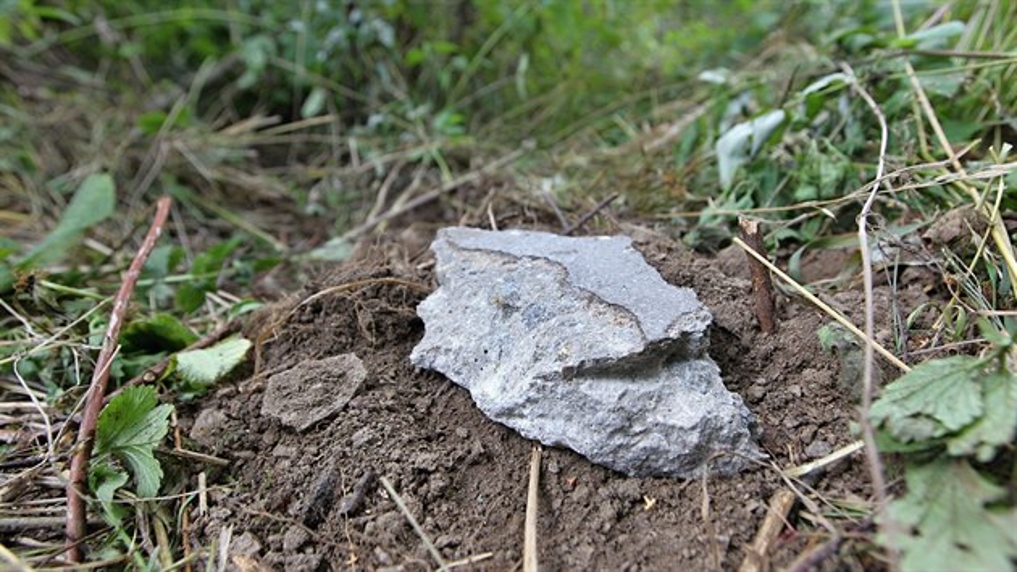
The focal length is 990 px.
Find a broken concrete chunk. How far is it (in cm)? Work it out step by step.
Location: (581, 351)
Endpoints: (433, 248), (759, 454)
Span in pixels = √((759 − 433)² + (454 − 248)²) = 386 px
Physical span ≈ 21.4 cm
Depth = focal length × physical span ÷ span in pixels = 990 × 21.4 ÷ 386 = 54.9 cm
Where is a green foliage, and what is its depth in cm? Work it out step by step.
Location: (131, 440)
Endpoints: (110, 496), (141, 386)
Span in pixels = √((141 − 110)² + (496 − 386)²) = 114 px
Physical span ≈ 6.5 cm
Depth = focal length × physical span ÷ span in pixels = 990 × 6.5 ÷ 114 = 56.4 cm
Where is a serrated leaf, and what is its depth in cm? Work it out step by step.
Location: (932, 399)
Endpoints: (875, 424), (982, 374)
Span in pixels = √((982 − 875)² + (424 − 374)²) = 118 px
Physical span ≈ 5.6 cm
Depth = focal length × physical span ÷ span in pixels = 990 × 5.6 ÷ 118 = 47.0 cm
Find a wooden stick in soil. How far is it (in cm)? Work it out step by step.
Location: (102, 388)
Endpoints: (66, 556), (163, 197)
Span in pixels = √((163 − 66)² + (556 − 197)²) = 372 px
Physical span ≈ 21.0 cm
Depth = focal length × physical span ÷ span in pixels = 990 × 21.0 ÷ 372 = 55.9 cm
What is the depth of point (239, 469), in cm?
56.9
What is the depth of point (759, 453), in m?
0.522
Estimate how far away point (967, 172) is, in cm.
64.5
